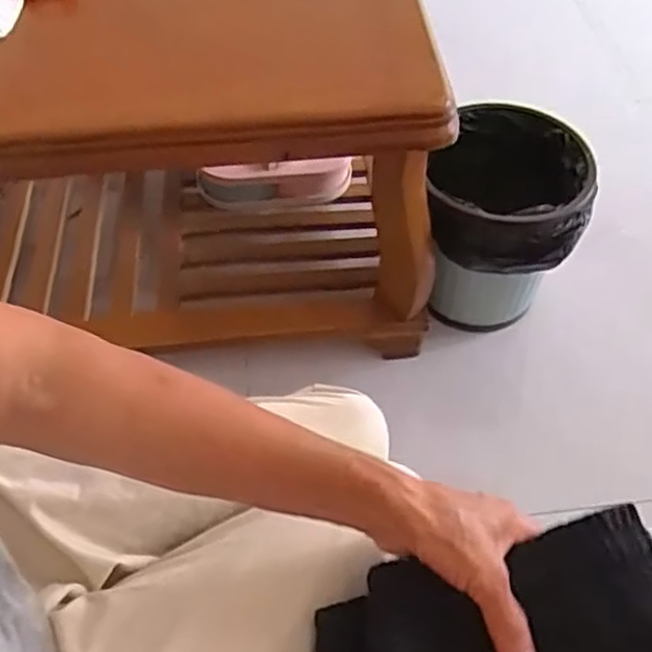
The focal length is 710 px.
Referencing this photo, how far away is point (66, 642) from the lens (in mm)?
389

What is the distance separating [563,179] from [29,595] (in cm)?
75.0

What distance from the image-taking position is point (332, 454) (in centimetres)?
36.1

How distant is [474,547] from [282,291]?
0.702m

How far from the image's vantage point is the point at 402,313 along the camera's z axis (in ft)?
3.063

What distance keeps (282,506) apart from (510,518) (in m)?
0.129

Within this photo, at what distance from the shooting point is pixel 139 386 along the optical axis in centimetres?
35.2

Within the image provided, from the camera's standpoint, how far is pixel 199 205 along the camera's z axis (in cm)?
108.7

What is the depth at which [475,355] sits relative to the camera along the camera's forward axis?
103.1 cm

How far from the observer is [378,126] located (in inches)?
26.22

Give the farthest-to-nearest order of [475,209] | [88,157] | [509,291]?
1. [509,291]
2. [475,209]
3. [88,157]

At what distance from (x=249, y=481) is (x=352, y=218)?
756mm

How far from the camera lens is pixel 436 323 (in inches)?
41.17

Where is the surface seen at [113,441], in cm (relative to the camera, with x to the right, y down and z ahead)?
(-10.5, 5.7, 35.3)

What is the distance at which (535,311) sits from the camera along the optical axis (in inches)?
43.11

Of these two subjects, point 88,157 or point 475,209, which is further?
point 475,209

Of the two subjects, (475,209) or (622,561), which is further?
(475,209)

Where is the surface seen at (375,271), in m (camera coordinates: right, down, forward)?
(0.072, -0.079, 1.010)

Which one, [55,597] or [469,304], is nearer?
[55,597]

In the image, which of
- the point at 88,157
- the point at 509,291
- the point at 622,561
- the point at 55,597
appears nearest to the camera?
the point at 622,561

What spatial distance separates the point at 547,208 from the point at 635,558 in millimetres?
528

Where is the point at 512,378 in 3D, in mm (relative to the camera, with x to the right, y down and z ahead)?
(265, 74, 1004)

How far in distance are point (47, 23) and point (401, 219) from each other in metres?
0.447
